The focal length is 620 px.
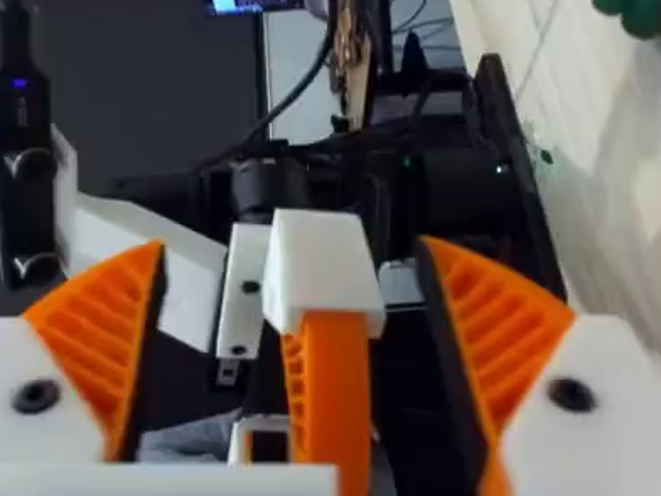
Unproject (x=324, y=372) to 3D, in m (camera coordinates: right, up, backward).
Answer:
(-0.002, -0.028, -0.141)

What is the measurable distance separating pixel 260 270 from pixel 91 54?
3.575 meters

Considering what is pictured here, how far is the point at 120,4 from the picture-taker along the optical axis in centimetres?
341.4

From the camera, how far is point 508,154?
1.401 feet

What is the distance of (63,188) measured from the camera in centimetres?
29.5

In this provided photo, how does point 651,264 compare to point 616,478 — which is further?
point 651,264

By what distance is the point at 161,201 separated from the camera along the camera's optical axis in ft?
1.153

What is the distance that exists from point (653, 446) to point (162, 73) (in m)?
3.520

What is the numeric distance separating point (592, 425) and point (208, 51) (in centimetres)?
351.9

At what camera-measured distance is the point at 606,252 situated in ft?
1.082

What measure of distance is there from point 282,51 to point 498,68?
3.158m

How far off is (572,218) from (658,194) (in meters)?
0.084

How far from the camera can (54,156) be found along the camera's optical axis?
0.288 m

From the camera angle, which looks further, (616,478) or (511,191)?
(511,191)

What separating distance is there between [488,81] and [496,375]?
34.3cm

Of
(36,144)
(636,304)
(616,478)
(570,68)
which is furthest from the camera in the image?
(570,68)

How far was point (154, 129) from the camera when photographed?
3293 millimetres

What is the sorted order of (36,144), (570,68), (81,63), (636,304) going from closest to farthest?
1. (36,144)
2. (636,304)
3. (570,68)
4. (81,63)

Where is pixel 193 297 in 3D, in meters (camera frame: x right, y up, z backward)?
(-0.067, -0.024, -0.295)

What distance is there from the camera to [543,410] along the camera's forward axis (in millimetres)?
147

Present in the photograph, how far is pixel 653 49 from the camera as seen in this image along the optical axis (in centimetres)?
27.5

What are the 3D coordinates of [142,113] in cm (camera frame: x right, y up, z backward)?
(-103.8, 74.0, -331.2)
